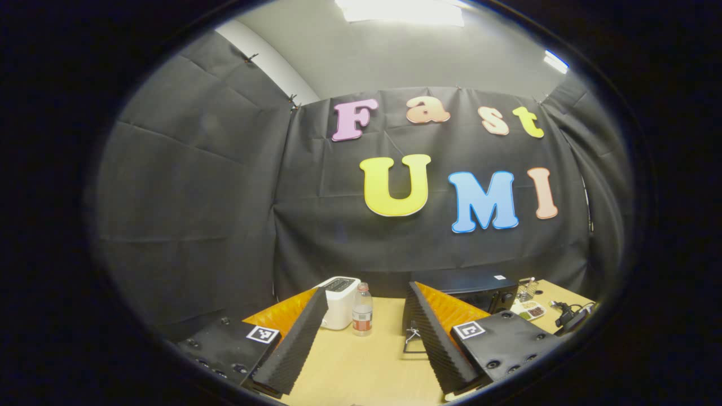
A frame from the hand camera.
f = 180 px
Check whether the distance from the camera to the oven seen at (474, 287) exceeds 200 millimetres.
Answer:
yes
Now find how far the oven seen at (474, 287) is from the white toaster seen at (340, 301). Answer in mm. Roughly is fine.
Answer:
approximately 409 millimetres
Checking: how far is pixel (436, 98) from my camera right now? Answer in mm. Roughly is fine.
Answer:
approximately 893 millimetres
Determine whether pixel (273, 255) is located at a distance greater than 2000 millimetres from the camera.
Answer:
no
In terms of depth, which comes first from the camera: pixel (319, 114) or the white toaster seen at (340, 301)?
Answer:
the white toaster seen at (340, 301)
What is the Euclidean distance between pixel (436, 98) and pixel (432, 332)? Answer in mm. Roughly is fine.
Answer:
approximately 1280 millimetres
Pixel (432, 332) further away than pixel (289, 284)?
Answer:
no
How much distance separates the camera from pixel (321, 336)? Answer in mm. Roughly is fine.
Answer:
approximately 447 millimetres
